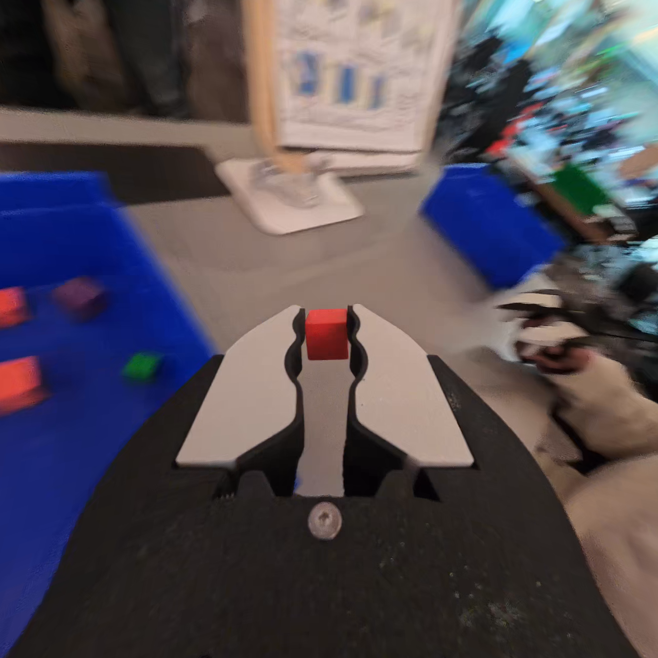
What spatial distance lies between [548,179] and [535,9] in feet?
20.504

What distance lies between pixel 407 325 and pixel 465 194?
1.134 feet

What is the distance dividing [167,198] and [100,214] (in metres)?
0.156

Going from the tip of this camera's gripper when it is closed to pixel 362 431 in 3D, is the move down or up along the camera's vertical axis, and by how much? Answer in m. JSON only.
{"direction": "down", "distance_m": 0.035}

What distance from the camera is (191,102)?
1792 mm

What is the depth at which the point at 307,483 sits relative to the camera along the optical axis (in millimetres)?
261

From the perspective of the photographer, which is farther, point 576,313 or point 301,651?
point 576,313

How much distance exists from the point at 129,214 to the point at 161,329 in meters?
0.200

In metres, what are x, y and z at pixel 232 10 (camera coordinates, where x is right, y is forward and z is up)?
(-1.039, 2.961, 3.421)

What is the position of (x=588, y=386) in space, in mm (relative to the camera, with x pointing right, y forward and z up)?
(417, 443, -92)

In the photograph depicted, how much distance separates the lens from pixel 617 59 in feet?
13.726

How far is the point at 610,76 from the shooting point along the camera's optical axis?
4.260 m

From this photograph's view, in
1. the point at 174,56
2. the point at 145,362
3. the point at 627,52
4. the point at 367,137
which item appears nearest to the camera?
the point at 145,362

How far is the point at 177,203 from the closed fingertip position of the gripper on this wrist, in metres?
0.344

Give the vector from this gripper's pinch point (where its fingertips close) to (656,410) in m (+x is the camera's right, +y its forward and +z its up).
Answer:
(0.537, 0.309, -0.142)

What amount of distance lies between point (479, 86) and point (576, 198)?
3246mm

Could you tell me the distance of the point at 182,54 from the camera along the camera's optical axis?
1382mm

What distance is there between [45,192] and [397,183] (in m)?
0.673

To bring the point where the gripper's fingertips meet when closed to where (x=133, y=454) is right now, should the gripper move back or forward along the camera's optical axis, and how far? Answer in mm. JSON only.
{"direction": "back", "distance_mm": 80}

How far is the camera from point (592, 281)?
3.244 m

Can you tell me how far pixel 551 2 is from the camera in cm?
466.6

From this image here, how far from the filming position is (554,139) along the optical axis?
423.6 centimetres

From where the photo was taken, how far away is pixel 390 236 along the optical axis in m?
0.551

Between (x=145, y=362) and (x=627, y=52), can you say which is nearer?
(x=145, y=362)

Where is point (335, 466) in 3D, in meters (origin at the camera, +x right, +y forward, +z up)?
(0.006, 0.279, -0.139)

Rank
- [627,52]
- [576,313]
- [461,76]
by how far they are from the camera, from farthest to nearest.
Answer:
[627,52], [461,76], [576,313]

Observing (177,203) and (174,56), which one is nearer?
(177,203)
